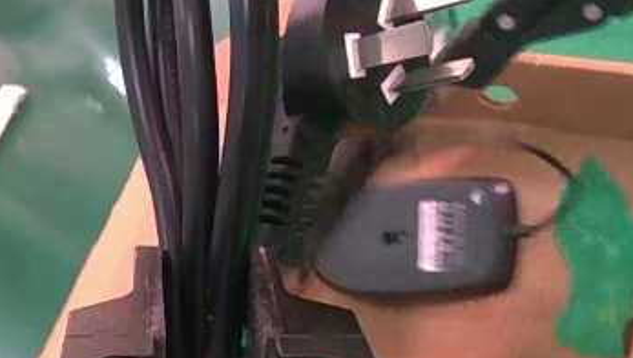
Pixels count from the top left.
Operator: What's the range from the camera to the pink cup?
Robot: I'd need a view that shows the pink cup, and this one doesn't.
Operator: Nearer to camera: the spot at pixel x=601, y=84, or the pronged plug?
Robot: The pronged plug is closer to the camera.
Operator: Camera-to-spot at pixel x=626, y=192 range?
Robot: 39.7 cm from the camera.
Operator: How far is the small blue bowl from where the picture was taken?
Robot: No small blue bowl in view, so I can't say.
